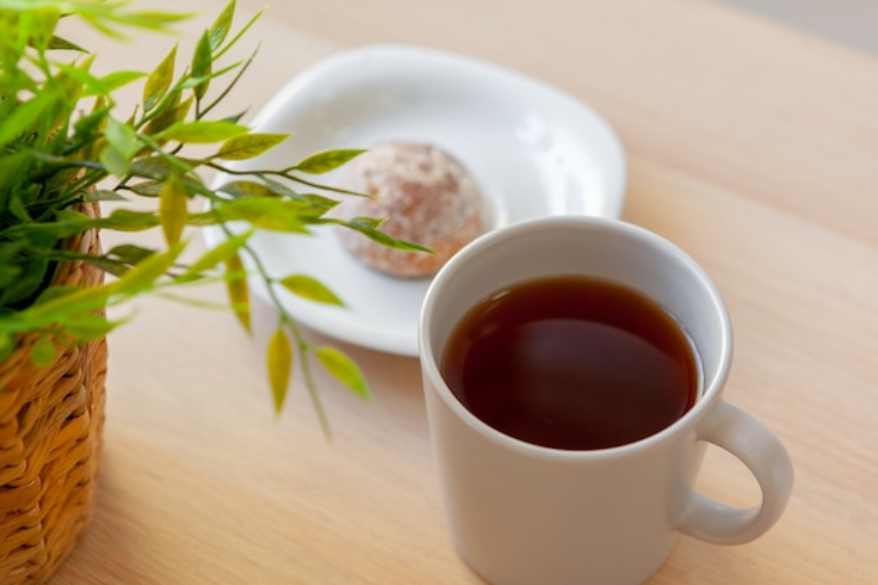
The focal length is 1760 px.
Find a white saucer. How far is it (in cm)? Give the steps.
Position in the image: (449, 117)
Opposite edges: (209, 243), (588, 108)
Size in the image = sqrt((588 - 209)^2 + (243 - 108)^2) = 402 px
True size: about 15.7 cm
Depth = focal length * true size / size in the image = 1760 * 15.7 / 402 = 68.7 cm
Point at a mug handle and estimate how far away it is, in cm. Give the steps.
Position in the image: (759, 466)
Opposite edges: (727, 543), (755, 418)
Size in the image = sqrt((755 - 727)^2 + (543 - 418)^2) = 128 px
True size: about 3.5 cm
Depth = focal length * true size / size in the image = 1760 * 3.5 / 128 = 48.1 cm
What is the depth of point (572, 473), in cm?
46.5
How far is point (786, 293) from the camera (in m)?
0.617
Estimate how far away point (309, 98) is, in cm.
69.0
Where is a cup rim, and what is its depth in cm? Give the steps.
Position in the image: (556, 452)
Opposite edges: (418, 320), (730, 359)
Size in the image = sqrt((730 - 418)^2 + (359 - 320)^2) = 314 px
True size: about 8.5 cm
Depth = focal length * true size / size in the image = 1760 * 8.5 / 314 = 47.6 cm
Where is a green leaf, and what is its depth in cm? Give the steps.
Position in the image: (382, 236)
Opposite edges: (341, 222), (432, 253)
Size in the image = sqrt((432 - 341)^2 + (253 - 222)^2) = 96 px
True size: about 2.5 cm
Depth = focal length * true size / size in the image = 1760 * 2.5 / 96 = 45.8 cm
